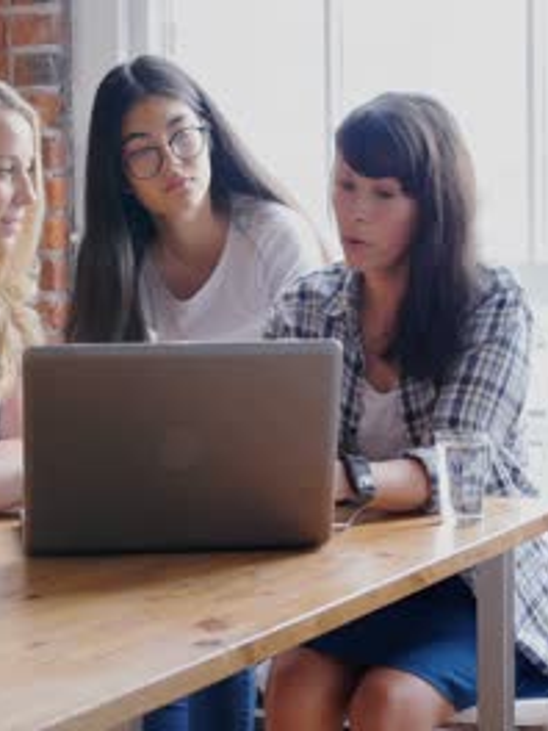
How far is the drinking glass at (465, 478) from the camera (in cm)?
211.5
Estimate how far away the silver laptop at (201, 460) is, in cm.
192.8
